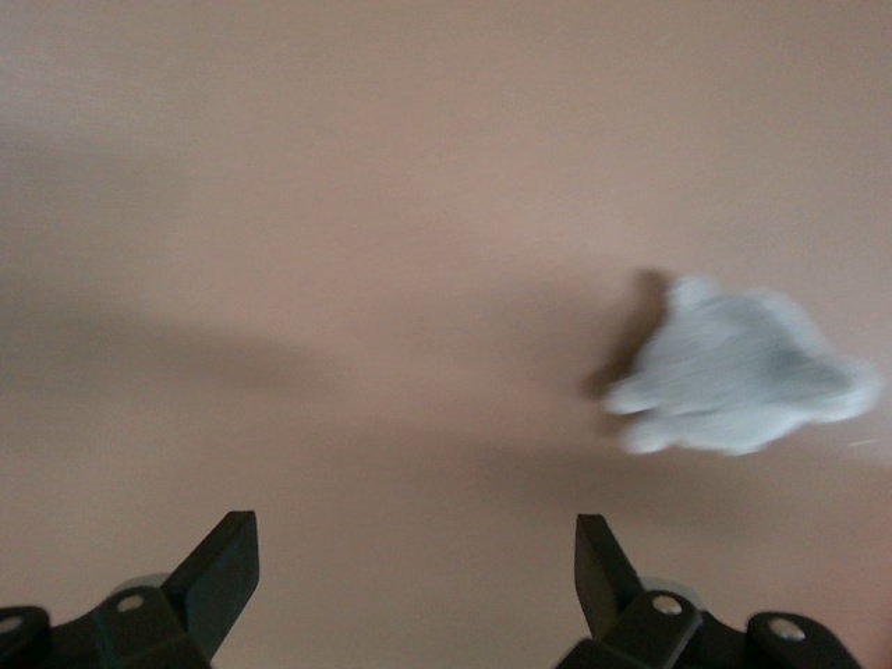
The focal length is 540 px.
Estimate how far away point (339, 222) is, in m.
0.28
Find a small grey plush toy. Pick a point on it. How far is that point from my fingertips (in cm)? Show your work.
Where the fingertips would meet: at (416, 544), depth ≈ 16.4 cm
Small grey plush toy: at (735, 370), depth ≈ 29.0 cm
Ahead = object depth - fingertip depth = 29.0 - 16.4 = 12.6 cm
Right of the fingertips ≈ 16.4 cm
Down from the fingertips ≈ -4.6 cm
Distance = √(ahead² + right² + down²) = √(12.6² + 16.4² + (-4.6)²) = 21.2 cm
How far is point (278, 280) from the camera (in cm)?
27.4
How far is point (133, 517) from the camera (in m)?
0.28
